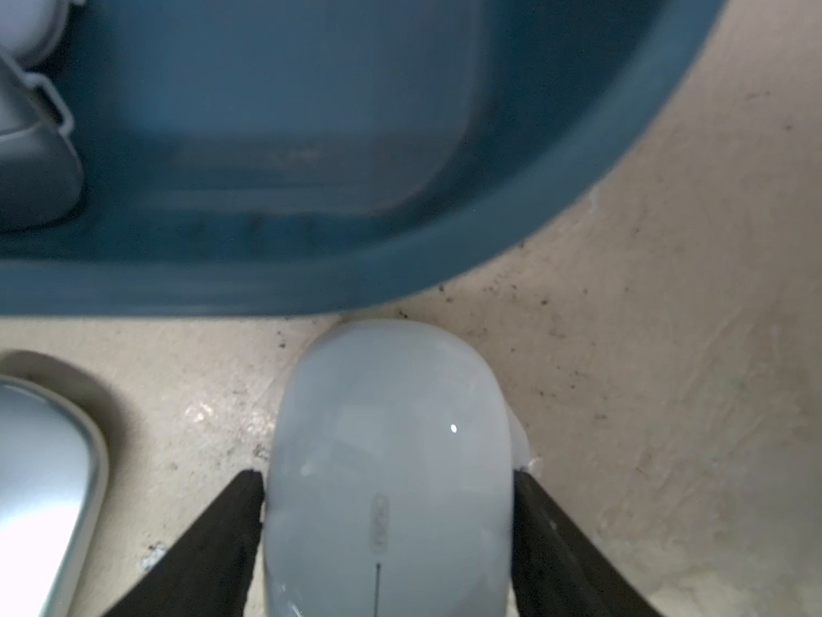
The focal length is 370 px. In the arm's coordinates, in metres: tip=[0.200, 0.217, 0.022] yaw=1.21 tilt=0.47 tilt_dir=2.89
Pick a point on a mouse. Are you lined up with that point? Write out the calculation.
Mouse: at (377, 558)
Spot straight below the gripper: (386, 496)
Offset right in the image ~ -0.001 m
Offset up in the image ~ 0.000 m
Image right, in the arm's axes = (cos(yaw), sin(yaw)) = (cos(1.21), sin(1.21)) = (0.353, 0.936)
Image up, in the arm's axes = (-sin(yaw), cos(yaw)) = (-0.936, 0.353)
Move = offset right * image right + offset up * image up = -0.001 * (0.353, 0.936) + 0.000 * (-0.936, 0.353) = (0.000, -0.001) m
New position = tip + move = (0.200, 0.217) + (0.000, -0.001) = (0.200, 0.216) m
Distance to move = sqrt(0.000**2 + (-0.001)**2) = 0.001 m
Lined up (within 0.02 m)? 0.001 < 0.02, so yes
